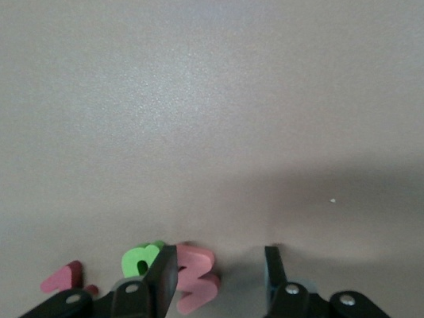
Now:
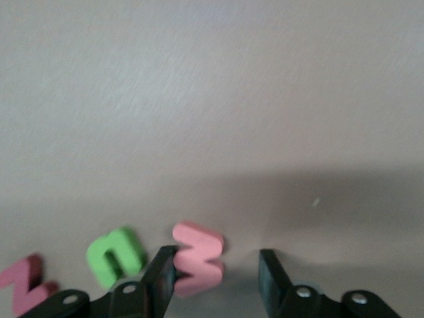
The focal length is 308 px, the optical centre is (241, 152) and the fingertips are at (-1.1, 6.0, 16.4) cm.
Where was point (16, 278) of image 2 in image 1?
[60, 284]
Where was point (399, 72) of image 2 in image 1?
[408, 69]
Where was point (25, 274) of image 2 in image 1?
[68, 280]
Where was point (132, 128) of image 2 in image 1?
[156, 140]
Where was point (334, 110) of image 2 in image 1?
[345, 110]
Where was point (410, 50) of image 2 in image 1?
[417, 46]
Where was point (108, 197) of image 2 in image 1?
[137, 206]
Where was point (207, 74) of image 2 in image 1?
[219, 81]
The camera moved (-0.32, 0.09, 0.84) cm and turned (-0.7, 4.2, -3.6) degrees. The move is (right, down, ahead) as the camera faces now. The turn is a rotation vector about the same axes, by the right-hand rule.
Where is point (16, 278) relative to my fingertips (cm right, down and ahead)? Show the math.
Same point in image 1: (60, 284)
Lens distortion: small
Corrected for the turn = (60, 284) rotated by (0.7, -4.2, 3.6) degrees = (21, 273)
Disparity in x = 21 − 16 = 5 px, too small to triangulate
Depth by eye ≈ 15.2 cm
Right of the camera ≈ -11.3 cm
Down from the camera ≈ 6.3 cm
From the fingertips = (right, down, depth) − fingertips = (-11.3, 6.3, 15.2) − (-1.1, 6.0, 16.4) = (-10.2, 0.3, -1.2) cm
Would closing now pinch that exact spot? no
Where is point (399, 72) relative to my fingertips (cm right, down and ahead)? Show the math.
Same point in image 1: (408, 69)
Lens distortion: small
Corrected for the turn = (408, 69) rotated by (0.7, -4.2, 3.6) degrees = (385, 78)
Disparity in x = 385 − 399 = -14 px
Pixels from centre = 385 − 241 = 144 px
Depth = (focal length × move right − pixels from centre × move ahead) ÷ disparity = (308 × (-0.32) − 144 × 0.84) ÷ (-14) = (-98.56 − 120.96) ÷ (-14) = -219.52 ÷ (-14) = 15.7 cm
Right of the camera = (x − centre x) × depth ÷ focal length = (399 − 241) × 15.7 ÷ 308 = 8.1 cm
Down from the camera = (y − centre y) × depth ÷ focal length = (72 − 152) × 15.7 ÷ 308 = -4.1 cm
From the fingertips = (right, down, depth) − fingertips = (8.1, -4.1, 15.7) − (-1.1, 6.0, 16.4) = (9.2, -10.1, -0.7) cm
Would closing now pinch that exact spot? no
